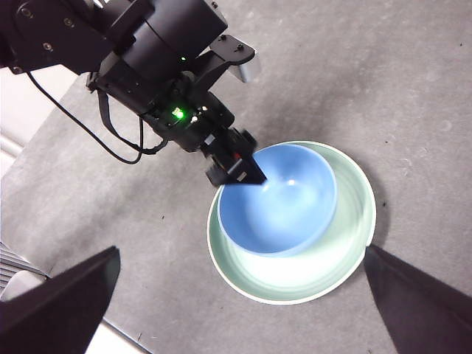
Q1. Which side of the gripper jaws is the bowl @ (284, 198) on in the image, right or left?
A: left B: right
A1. B

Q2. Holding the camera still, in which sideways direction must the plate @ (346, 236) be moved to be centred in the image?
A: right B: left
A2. B

